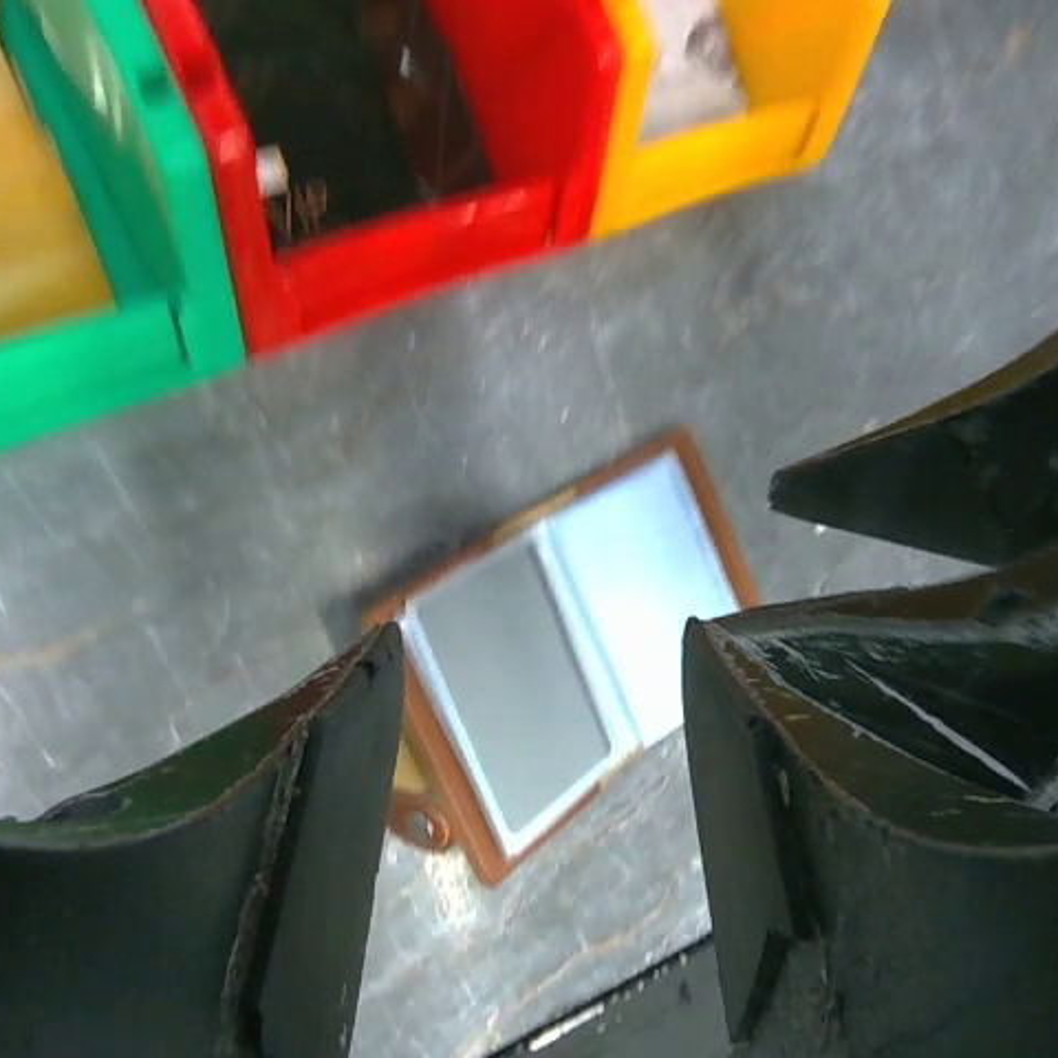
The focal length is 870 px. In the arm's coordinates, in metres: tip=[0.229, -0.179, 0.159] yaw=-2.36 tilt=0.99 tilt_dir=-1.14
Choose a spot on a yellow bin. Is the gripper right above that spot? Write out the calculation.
Yellow bin: pixel (799, 49)
Going straight down, the gripper lands at: (329, 609)
Error right in the picture ~ 0.152 m
Error up in the picture ~ 0.199 m
Picture right, in the arm's axes = (cos(yaw), sin(yaw)) = (cos(-2.36), sin(-2.36)) = (-0.710, -0.704)
Picture up, in the arm's axes = (-sin(yaw), cos(yaw)) = (0.704, -0.710)
Move = error right * picture right + error up * picture up = 0.152 * (-0.710, -0.704) + 0.199 * (0.704, -0.710) = (0.032, -0.248) m
Goal = tip + move = (0.229, -0.179) + (0.032, -0.248) = (0.261, -0.427) m
Distance to move = sqrt(0.032**2 + (-0.248)**2) = 0.250 m
Lined up (within 0.02 m)? 0.250 >= 0.02, so no
